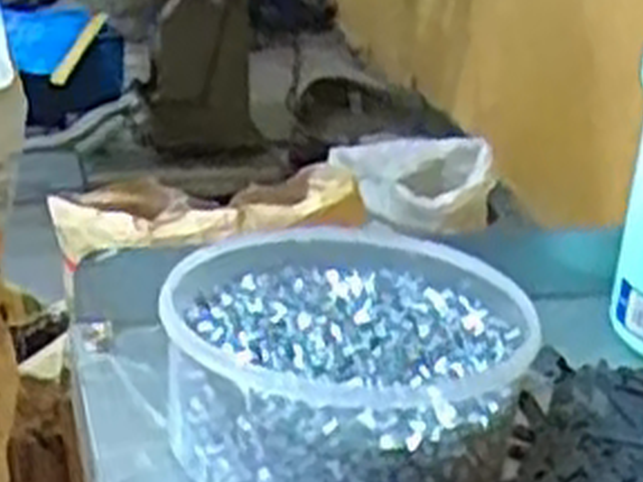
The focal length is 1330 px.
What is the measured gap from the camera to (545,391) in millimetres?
615

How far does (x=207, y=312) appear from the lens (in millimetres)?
546

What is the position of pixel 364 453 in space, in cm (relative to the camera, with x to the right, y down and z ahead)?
(1.6, 7.8, 48.6)

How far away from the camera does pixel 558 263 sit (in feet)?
2.32

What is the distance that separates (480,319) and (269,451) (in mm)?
119

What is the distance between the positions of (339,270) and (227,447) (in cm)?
12.1

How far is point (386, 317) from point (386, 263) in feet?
0.21

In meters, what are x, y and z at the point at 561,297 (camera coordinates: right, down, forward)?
(0.127, 0.030, 0.701)

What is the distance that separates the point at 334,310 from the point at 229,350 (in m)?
0.05

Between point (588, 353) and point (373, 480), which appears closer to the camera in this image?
point (373, 480)

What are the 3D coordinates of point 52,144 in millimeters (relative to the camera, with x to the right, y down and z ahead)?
(-584, -209, 2907)

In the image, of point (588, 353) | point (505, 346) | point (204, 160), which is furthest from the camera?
point (204, 160)

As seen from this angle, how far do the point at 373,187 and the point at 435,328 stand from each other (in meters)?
1.90

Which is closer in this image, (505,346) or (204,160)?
(505,346)

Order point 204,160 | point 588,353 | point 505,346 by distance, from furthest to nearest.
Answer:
point 204,160 > point 588,353 > point 505,346

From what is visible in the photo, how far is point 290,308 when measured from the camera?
55.4 centimetres

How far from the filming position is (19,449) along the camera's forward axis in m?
1.41

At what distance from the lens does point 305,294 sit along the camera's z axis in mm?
572

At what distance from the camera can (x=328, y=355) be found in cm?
52.1

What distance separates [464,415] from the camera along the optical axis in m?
0.49

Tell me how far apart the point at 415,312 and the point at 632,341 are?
14.8 centimetres

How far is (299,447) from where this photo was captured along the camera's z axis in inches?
19.27
